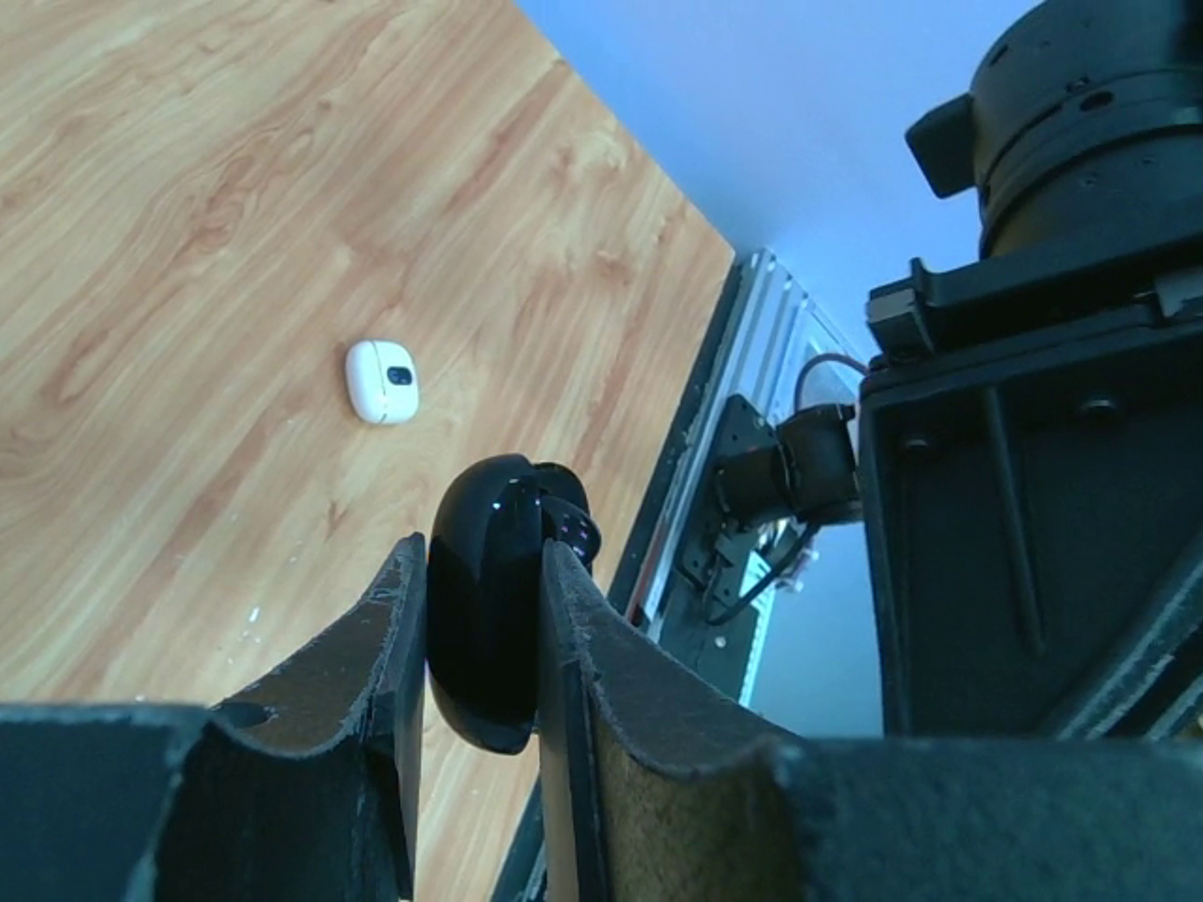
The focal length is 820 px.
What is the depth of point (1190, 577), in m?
0.12
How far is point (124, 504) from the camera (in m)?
0.42
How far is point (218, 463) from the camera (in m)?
0.45
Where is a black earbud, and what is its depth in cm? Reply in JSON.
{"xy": [515, 502], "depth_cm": 14.1}
